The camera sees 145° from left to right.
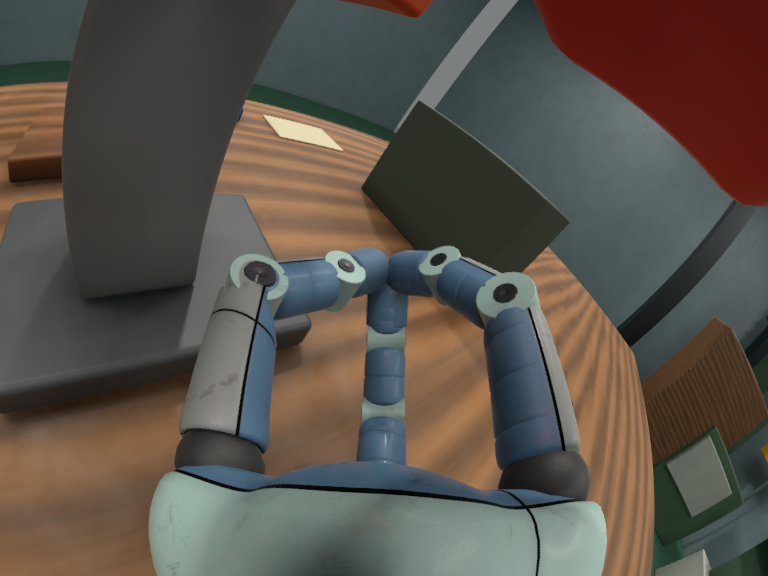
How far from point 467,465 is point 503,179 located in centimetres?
28.3

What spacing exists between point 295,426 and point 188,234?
0.116m

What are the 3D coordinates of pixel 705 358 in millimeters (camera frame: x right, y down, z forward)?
(2668, 585, 1440)

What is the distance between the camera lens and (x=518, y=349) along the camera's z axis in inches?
2.50

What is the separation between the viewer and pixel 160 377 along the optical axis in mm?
119

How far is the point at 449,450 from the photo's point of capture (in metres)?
0.197

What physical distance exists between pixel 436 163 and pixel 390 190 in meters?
0.079

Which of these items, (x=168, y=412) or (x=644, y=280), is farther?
(x=644, y=280)

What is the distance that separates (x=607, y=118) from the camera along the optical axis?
3551 millimetres

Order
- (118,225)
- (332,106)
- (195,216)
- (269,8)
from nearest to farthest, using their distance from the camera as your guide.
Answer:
(269,8) → (118,225) → (195,216) → (332,106)

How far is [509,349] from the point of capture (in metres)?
0.065

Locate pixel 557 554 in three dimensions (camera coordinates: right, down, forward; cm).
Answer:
(2.4, 3.7, 2.5)

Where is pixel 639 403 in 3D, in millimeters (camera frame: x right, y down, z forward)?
(707, 320, 585)

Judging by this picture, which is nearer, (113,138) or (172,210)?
(113,138)

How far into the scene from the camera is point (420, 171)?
1.212ft

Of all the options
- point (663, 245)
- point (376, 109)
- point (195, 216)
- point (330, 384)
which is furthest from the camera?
point (376, 109)

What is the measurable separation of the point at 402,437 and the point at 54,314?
0.174 metres

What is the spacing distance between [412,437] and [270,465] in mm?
99

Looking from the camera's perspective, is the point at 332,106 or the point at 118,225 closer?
the point at 118,225

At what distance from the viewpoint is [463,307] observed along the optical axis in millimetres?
91

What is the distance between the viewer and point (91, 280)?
94mm

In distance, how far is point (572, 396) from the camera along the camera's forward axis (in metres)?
0.368

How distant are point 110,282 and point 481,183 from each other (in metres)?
0.345
